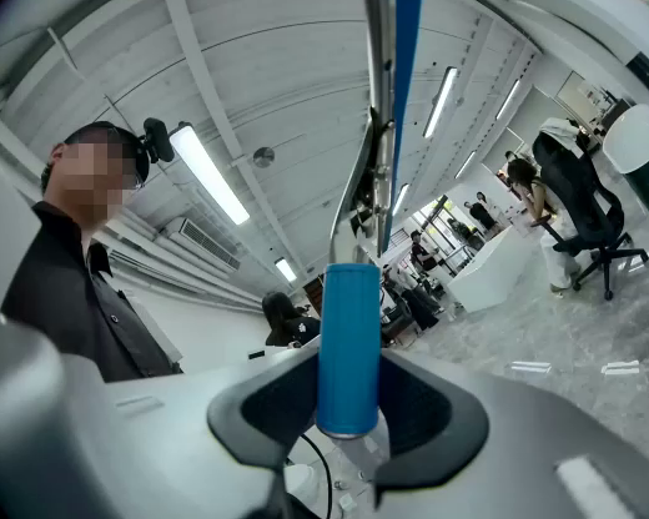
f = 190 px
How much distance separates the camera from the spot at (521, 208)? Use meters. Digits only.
3.92
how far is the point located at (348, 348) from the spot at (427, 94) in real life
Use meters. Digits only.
3.50
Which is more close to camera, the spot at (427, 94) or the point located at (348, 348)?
point located at (348, 348)
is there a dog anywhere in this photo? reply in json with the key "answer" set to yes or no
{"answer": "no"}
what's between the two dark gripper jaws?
a blue cylinder
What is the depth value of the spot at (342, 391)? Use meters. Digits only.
0.08
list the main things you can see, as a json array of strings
["blue cylinder", "gripper jaws", "man in a dark shirt", "black office chair", "ceiling lights", "air conditioner", "people in the background", "shiny grey floor"]
